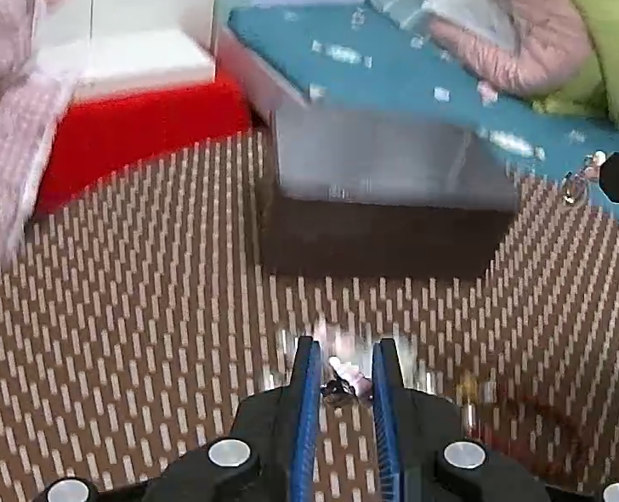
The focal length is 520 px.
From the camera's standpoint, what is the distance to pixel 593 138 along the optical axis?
48.44 inches

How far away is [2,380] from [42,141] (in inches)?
38.64

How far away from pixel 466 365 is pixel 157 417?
16.4 cm

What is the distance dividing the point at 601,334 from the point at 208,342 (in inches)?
9.79

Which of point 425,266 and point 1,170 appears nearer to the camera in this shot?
point 425,266

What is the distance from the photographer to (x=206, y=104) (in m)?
1.267

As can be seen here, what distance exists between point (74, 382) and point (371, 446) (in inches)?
5.73

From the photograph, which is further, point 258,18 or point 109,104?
point 258,18

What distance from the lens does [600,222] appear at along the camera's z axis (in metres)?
0.407

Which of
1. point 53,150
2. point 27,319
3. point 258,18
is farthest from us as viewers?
point 258,18

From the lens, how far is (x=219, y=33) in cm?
146.6

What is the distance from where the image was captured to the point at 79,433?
0.212 metres

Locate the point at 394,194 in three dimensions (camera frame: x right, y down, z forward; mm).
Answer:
(44, -29, 269)

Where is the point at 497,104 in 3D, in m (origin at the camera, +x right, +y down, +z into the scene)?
(0.494, -0.386, 1.276)

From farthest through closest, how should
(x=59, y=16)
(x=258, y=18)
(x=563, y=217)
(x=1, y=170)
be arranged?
(x=258, y=18), (x=59, y=16), (x=1, y=170), (x=563, y=217)

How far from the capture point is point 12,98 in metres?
1.004

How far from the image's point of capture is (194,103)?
49.02 inches

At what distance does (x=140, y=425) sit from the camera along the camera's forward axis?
0.726 feet

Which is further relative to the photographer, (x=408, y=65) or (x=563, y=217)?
(x=408, y=65)

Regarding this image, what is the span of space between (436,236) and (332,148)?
7.8 centimetres

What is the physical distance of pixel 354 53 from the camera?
4.400 ft

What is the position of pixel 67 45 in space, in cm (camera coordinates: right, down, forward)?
(-67.9, -55.6, 125.5)

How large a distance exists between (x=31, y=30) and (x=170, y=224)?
3.098ft
